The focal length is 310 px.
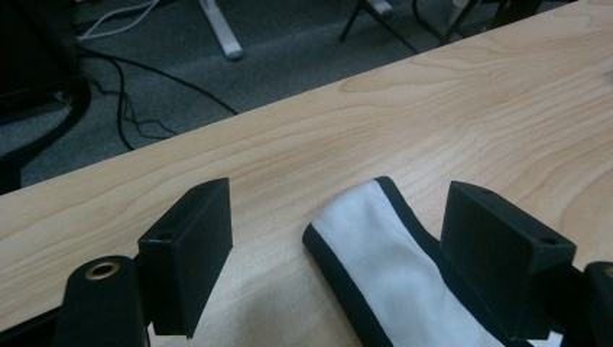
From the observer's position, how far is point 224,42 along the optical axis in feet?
4.249

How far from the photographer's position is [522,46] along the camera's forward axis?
0.727 ft

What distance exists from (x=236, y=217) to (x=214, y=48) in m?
1.351

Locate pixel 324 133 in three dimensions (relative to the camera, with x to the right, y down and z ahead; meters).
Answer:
(0.010, -0.023, 0.176)

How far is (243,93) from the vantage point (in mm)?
1185

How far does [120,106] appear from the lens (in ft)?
3.764

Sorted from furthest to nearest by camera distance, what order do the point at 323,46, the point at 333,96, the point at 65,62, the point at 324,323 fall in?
the point at 323,46
the point at 65,62
the point at 333,96
the point at 324,323

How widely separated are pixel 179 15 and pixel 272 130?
5.163ft

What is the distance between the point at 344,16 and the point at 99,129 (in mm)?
1137

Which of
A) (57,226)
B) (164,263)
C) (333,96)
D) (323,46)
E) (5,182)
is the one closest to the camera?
(164,263)

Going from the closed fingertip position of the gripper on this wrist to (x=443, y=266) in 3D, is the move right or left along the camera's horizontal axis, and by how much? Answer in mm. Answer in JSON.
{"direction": "right", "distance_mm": 46}

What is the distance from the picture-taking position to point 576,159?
0.552 ft

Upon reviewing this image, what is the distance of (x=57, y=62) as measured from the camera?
3.300ft

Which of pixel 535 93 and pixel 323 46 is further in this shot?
pixel 323 46

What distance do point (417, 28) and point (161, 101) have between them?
1.143m

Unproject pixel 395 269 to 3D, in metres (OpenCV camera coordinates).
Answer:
(0.035, 0.038, 0.124)

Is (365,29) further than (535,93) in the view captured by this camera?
Yes

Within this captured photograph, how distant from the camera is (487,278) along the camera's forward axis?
7.9cm

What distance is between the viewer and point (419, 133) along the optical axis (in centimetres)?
17.7

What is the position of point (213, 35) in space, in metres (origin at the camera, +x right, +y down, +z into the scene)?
(-0.411, -0.610, 1.374)

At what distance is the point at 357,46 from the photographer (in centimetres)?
133.7

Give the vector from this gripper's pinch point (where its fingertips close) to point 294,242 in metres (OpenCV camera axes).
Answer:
(-0.015, 0.023, 0.028)

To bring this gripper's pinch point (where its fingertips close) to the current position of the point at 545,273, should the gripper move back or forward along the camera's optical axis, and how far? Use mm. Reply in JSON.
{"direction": "back", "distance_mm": 48}

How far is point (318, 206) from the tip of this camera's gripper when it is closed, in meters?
0.039

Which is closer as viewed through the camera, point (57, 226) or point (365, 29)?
point (57, 226)

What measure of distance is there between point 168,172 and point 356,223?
0.098m

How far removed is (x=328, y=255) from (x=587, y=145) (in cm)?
16.2
